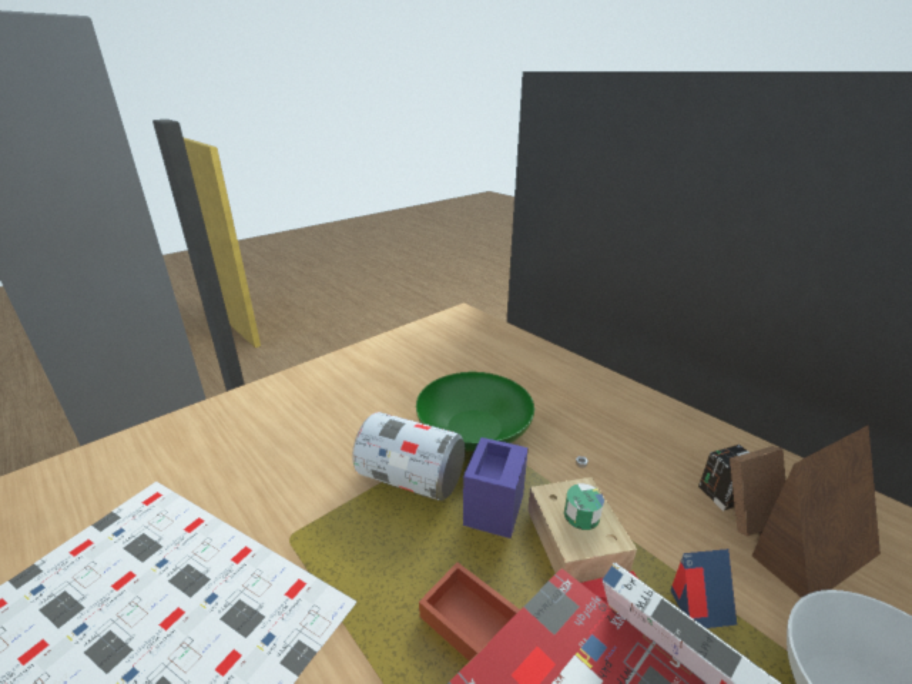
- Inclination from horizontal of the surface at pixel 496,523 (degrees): 90°
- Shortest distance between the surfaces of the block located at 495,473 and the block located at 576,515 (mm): 9 mm
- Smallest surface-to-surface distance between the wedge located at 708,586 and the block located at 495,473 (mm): 153 mm
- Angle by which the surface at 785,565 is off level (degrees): 90°
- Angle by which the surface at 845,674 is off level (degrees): 0°
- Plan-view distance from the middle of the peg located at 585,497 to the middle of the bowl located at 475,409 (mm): 203 mm
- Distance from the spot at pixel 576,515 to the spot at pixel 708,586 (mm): 123 mm
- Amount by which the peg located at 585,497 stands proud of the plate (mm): 25 mm
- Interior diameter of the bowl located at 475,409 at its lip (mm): 152 mm
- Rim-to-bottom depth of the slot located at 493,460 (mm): 16 mm
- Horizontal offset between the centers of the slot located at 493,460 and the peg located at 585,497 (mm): 95 mm
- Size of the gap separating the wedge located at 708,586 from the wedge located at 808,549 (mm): 63 mm
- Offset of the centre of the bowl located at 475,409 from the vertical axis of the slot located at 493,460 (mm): 138 mm
